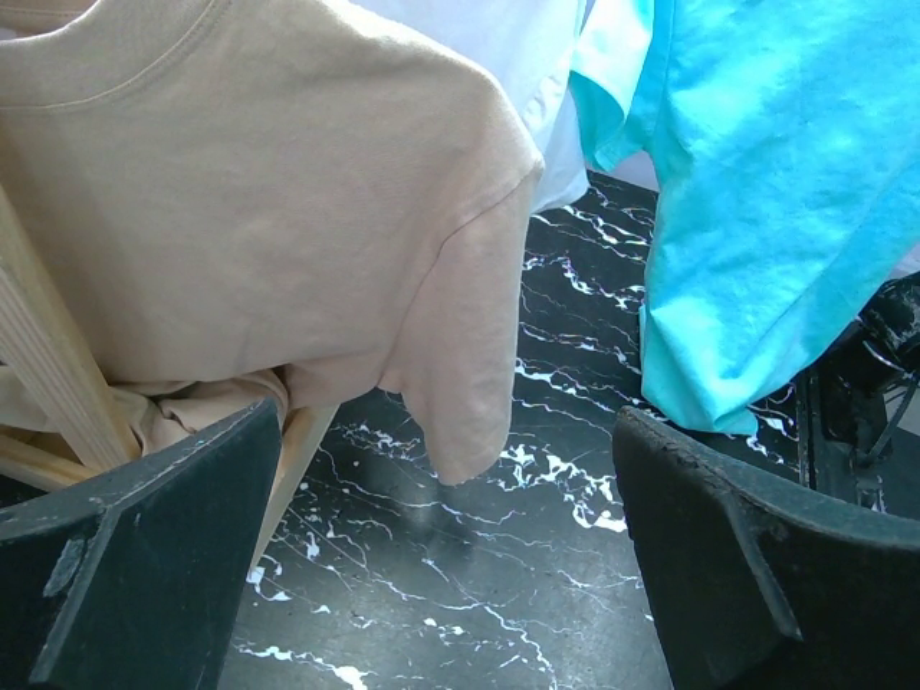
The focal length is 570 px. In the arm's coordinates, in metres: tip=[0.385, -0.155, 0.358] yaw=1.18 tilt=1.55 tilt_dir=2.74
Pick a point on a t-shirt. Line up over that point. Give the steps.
T-shirt: pixel (263, 186)
Where the gripper would land: (379, 661)
Error right in the picture ≈ -0.076 m
Error up in the picture ≈ 0.130 m
Picture right, in the arm's axes = (cos(yaw), sin(yaw)) = (cos(1.18), sin(1.18)) = (0.381, 0.925)
Picture up, in the arm's axes = (-sin(yaw), cos(yaw)) = (-0.925, 0.381)
Move = error right × picture right + error up × picture up = -0.076 × (0.381, 0.925) + 0.130 × (-0.925, 0.381) = (-0.149, -0.021) m
Target = tip + move = (0.385, -0.155) + (-0.149, -0.021) = (0.236, -0.176) m
Distance to move = √((-0.149)² + (-0.021)²) = 0.150 m
Already lined up (within 0.02 m)? 0.150 ≥ 0.02, so no
